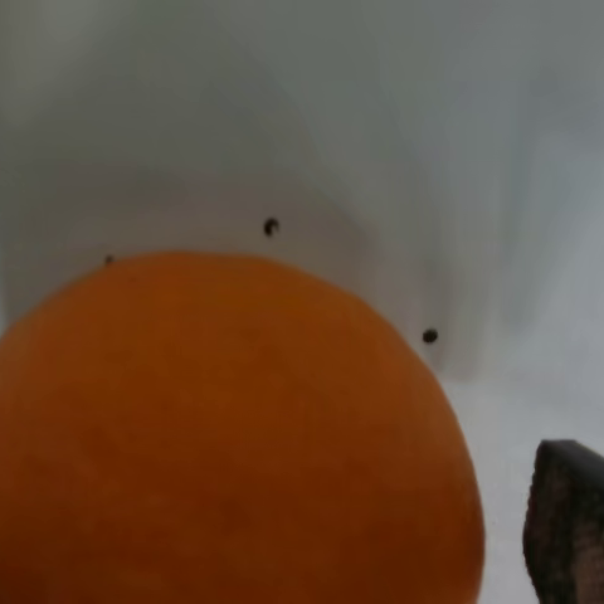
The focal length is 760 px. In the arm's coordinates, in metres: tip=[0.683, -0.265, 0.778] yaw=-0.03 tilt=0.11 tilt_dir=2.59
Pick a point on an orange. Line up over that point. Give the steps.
Orange: pixel (219, 441)
Spot straight below the gripper: (236, 493)
Error right in the picture ≈ -0.003 m
Error up in the picture ≈ 0.017 m
Picture right, in the arm's axes = (cos(yaw), sin(yaw)) = (cos(-0.03), sin(-0.03)) = (1.000, -0.030)
Picture up, in the arm's axes = (-sin(yaw), cos(yaw)) = (0.030, 1.000)
Move = error right × picture right + error up × picture up = -0.003 × (1.000, -0.030) + 0.017 × (0.030, 1.000) = (-0.002, 0.017) m
New position = tip + move = (0.683, -0.265) + (-0.002, 0.017) = (0.681, -0.248) m
Distance to move = √((-0.002)² + 0.017²) = 0.017 m
Lined up to begin with (within 0.02 m)? 0.017 < 0.02, so yes
